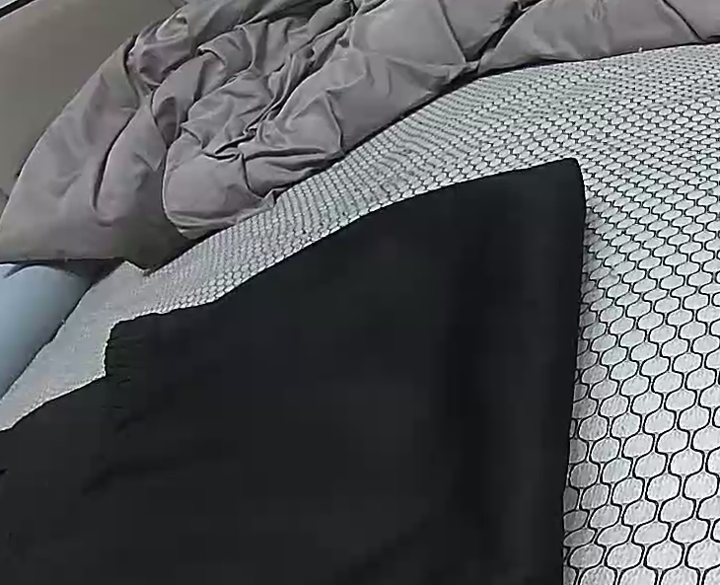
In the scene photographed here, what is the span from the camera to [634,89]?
1.352 ft

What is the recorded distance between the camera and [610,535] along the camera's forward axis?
137 millimetres

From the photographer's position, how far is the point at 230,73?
88.7 centimetres

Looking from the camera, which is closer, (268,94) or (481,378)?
(481,378)

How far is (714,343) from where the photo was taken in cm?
17.3

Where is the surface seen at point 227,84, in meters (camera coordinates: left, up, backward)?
(0.196, 0.308, -0.834)

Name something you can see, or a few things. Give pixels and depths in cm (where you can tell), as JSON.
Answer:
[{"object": "comforter", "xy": [447, 34], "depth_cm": 64.2}, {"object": "pants", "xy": [300, 429]}]

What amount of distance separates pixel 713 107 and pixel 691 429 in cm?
27.1

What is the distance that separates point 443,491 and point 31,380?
30.88 inches

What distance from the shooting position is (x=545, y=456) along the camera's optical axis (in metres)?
0.15

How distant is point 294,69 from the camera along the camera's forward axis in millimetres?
783

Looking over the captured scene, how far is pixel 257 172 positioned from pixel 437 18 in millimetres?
265

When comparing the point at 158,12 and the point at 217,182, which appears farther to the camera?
the point at 158,12

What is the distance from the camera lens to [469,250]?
0.769 ft

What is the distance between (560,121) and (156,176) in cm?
59.7

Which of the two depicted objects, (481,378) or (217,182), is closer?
(481,378)

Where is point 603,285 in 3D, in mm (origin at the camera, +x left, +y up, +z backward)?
(-96, 6, -231)

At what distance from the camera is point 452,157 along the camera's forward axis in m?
0.47
